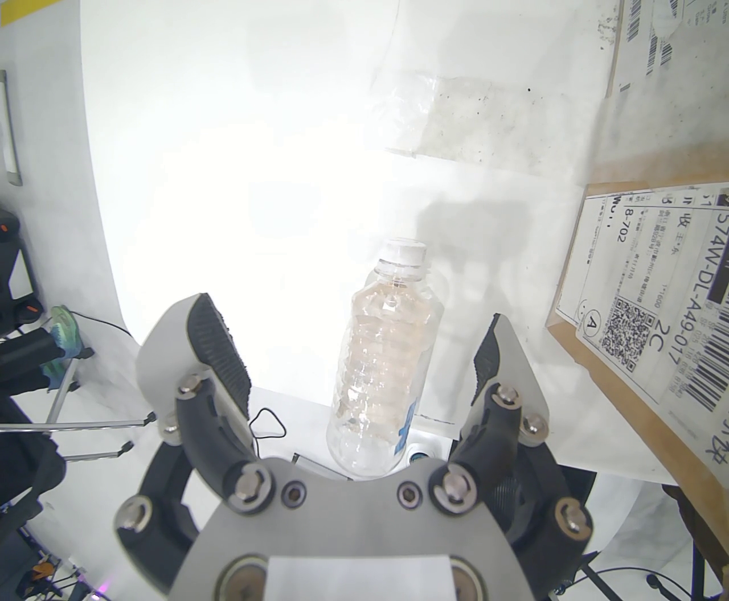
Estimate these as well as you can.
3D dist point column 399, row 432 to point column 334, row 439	5.4 centimetres.
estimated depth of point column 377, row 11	15.5 centimetres.
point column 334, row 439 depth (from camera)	21.4 centimetres.
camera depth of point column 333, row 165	19.3 centimetres.
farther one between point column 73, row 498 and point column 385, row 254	Point column 73, row 498.
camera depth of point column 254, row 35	17.4 centimetres.
